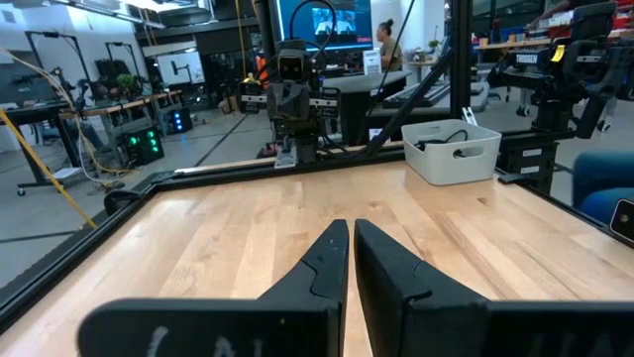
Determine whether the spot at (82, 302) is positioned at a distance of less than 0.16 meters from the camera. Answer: no
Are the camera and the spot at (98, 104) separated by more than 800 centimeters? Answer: no
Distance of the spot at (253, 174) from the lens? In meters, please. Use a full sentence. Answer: The spot at (253, 174) sits 0.758 meters from the camera.
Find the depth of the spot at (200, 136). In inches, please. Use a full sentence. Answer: Measured from the camera, the spot at (200, 136) is 198.7 inches away.
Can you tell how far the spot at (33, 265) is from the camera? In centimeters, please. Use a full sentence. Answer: The spot at (33, 265) sits 224.1 centimeters from the camera.
